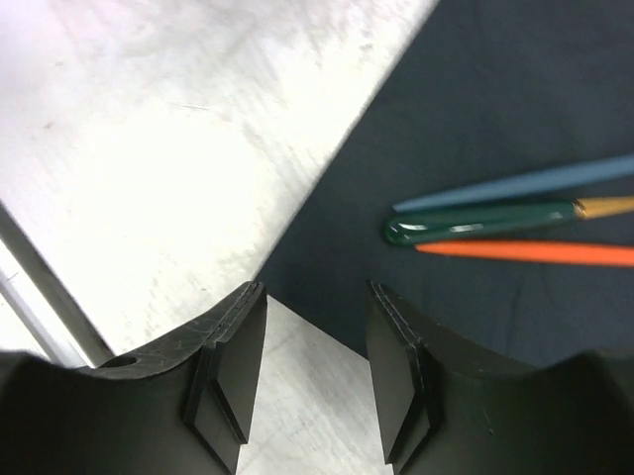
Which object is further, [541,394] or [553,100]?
[553,100]

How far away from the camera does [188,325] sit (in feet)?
0.315

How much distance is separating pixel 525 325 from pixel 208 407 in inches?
6.53

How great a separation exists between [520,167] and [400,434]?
0.137m

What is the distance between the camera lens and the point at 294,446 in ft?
0.658

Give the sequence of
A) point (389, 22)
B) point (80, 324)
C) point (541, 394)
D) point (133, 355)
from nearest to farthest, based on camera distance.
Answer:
point (541, 394), point (133, 355), point (389, 22), point (80, 324)

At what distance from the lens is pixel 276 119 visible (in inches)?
6.92

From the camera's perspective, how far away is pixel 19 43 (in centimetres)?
17.3

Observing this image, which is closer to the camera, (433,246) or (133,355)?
(133,355)

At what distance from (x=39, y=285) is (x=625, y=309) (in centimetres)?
28.6

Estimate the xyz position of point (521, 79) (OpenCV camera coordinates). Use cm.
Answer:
(9.1, -6.9, 17.0)

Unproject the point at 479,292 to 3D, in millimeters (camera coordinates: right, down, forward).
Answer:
(78, 27, 185)

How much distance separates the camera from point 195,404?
0.067 meters

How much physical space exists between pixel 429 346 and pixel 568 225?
0.138 m

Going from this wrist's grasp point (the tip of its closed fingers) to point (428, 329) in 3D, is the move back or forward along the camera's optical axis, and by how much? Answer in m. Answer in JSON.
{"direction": "back", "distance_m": 0.057}

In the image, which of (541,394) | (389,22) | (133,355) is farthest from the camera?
(389,22)

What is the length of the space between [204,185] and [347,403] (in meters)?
0.128

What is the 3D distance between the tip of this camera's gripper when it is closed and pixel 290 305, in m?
0.043

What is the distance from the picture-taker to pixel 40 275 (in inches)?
7.49

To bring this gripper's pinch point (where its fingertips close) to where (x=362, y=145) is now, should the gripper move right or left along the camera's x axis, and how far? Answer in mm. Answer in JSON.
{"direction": "right", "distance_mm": 24}

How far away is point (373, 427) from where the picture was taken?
0.198 metres

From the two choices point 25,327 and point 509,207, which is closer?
point 509,207

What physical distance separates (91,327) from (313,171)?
0.442 ft

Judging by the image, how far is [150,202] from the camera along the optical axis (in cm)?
18.3

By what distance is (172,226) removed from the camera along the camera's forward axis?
0.184m

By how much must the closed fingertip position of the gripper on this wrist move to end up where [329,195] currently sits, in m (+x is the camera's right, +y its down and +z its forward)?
(0.010, -0.038, 0.031)

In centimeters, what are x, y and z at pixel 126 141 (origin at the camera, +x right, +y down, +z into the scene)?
(-8.7, -4.4, 17.9)
